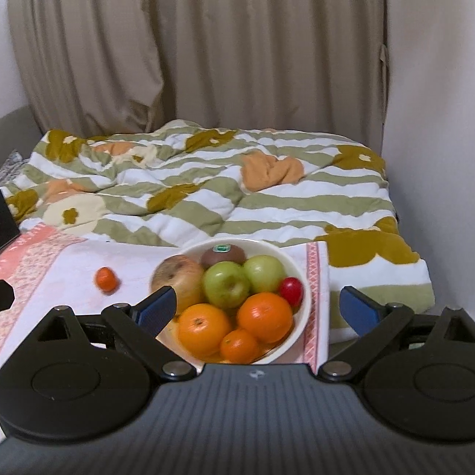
- Does the large apple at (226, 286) have a width above 3cm?
[A] No [B] Yes
- B
- how far and which way, in camera directions (left/right, up/down, forward/back), is the small red fruit at (291, 287) from the large apple at (226, 286)?
[A] right: 7.1cm, then down: 0.7cm, then forward: 2.2cm [B] left: 7.1cm, then down: 0.7cm, then forward: 2.2cm
- A
